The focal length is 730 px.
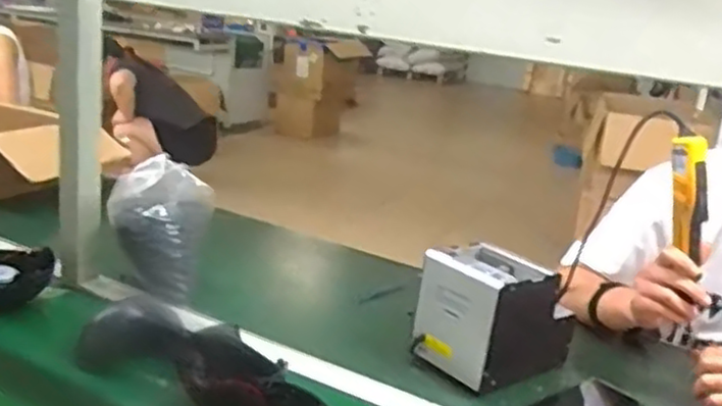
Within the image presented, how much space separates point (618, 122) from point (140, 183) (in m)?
2.231

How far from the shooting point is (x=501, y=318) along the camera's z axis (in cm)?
85.3

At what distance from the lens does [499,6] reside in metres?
0.280

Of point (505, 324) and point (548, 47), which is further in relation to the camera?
point (505, 324)

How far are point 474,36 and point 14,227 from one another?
1170mm

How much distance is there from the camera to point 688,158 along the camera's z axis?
34.07 inches

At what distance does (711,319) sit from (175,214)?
2.663 feet

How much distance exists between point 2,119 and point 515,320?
4.735ft

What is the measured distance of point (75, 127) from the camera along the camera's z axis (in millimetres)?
1012

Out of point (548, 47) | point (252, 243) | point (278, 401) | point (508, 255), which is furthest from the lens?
point (252, 243)

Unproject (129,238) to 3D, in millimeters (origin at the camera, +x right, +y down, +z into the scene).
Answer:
(-328, 50, 1029)

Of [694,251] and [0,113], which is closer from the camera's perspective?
[694,251]

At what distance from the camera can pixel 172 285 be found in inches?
40.87

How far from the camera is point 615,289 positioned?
105.2 centimetres

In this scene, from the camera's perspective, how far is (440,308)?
3.007 ft

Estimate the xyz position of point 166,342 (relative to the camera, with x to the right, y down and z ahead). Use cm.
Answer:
(-24.7, 17.7, 92.4)

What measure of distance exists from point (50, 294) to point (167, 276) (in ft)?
0.607

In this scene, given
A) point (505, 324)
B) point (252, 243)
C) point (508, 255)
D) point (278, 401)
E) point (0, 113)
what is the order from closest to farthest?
point (278, 401), point (505, 324), point (508, 255), point (252, 243), point (0, 113)

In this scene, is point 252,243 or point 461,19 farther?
point 252,243

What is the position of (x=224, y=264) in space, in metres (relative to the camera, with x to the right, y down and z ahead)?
(-0.229, 0.104, 1.224)

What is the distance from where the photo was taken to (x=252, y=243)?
1363 millimetres

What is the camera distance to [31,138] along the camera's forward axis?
1.372 m

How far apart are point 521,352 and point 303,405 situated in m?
0.332
